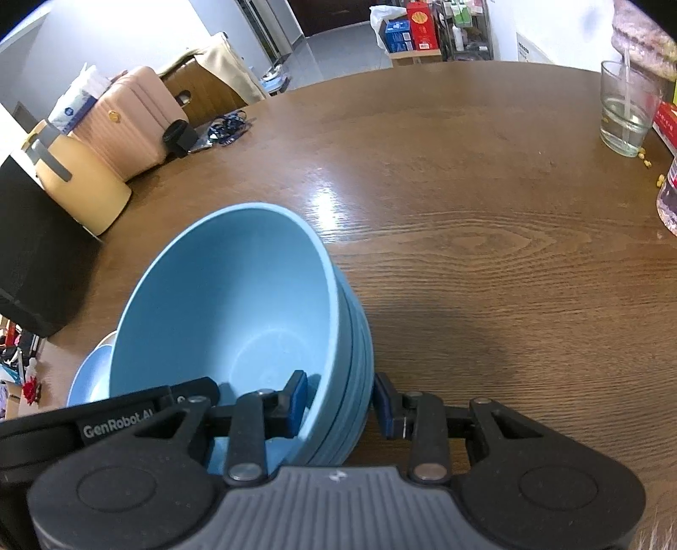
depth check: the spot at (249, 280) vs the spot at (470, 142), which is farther My answer is the spot at (470, 142).
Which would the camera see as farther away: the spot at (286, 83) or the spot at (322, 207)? the spot at (286, 83)
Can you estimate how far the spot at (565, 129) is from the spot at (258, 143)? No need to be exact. Approximately 458 millimetres.
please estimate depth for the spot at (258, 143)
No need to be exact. Around 453 millimetres.
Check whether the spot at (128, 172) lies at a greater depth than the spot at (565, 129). yep
